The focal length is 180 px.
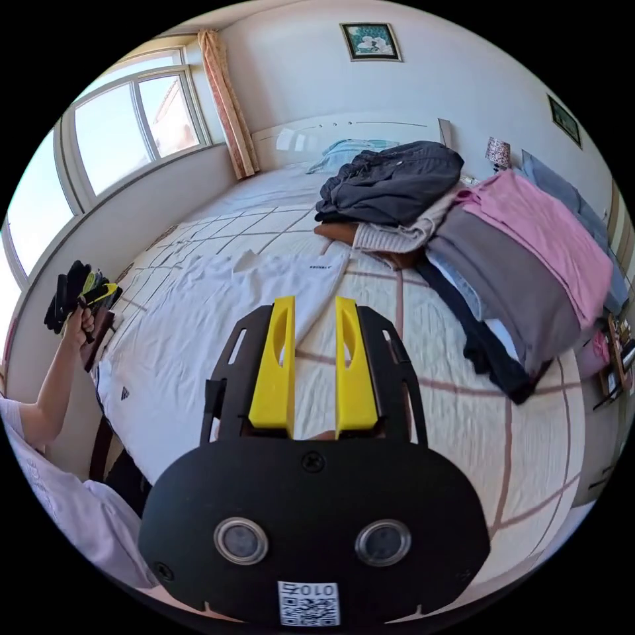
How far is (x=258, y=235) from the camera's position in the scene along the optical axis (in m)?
0.529

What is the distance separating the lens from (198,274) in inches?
17.62

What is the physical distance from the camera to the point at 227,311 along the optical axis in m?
0.337

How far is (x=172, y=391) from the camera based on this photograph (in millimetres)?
246

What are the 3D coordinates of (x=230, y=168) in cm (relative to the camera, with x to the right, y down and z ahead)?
(-82.6, -148.7, 126.9)

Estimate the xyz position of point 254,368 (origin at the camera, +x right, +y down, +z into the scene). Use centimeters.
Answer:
(-2.7, 1.8, 7.6)

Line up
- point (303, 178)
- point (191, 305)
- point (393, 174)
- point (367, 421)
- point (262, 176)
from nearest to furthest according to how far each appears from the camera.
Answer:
1. point (367, 421)
2. point (393, 174)
3. point (191, 305)
4. point (303, 178)
5. point (262, 176)

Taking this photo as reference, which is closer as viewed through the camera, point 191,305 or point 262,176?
point 191,305

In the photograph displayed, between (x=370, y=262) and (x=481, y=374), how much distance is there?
28.8cm

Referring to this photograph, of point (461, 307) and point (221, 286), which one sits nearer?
point (461, 307)

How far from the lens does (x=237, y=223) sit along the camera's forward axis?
0.641 metres

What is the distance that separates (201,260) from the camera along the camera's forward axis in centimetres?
49.7

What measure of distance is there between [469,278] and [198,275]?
1.930ft

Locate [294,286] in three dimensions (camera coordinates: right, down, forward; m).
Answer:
(-0.045, -0.076, 0.350)

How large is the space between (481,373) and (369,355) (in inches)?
9.39

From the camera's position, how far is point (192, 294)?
39.8cm

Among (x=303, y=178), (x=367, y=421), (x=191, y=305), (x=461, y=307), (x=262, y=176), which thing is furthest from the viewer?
(x=262, y=176)

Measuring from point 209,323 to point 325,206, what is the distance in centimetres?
37.5

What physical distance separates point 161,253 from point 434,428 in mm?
1127

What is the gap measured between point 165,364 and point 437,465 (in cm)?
40.7

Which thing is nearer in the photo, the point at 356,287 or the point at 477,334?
the point at 477,334

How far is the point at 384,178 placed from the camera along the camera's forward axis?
0.291 m

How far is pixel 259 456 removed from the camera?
45 millimetres
